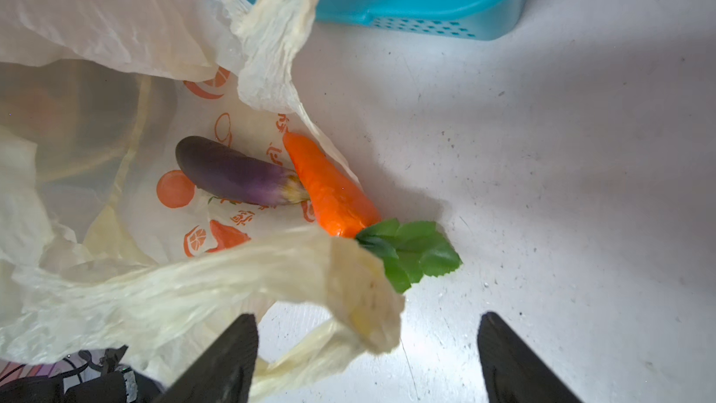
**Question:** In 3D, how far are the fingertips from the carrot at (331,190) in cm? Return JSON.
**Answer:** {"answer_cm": 12.1}

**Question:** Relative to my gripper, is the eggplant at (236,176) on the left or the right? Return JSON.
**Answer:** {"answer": "left"}

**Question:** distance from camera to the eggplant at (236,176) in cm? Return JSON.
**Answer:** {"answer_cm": 28.1}

